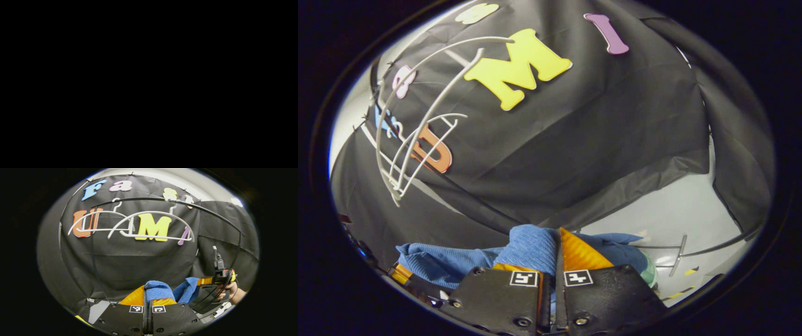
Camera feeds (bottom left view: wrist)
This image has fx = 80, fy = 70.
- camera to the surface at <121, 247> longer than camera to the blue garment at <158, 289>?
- Yes.
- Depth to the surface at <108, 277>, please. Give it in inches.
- Roughly 26.8 inches.
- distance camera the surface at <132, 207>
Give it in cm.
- Roughly 51.9 centimeters.
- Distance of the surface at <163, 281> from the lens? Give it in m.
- Roughly 0.906 meters.
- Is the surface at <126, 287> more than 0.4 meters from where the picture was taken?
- Yes.
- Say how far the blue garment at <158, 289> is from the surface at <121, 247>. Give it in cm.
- Roughly 57.5 centimeters.
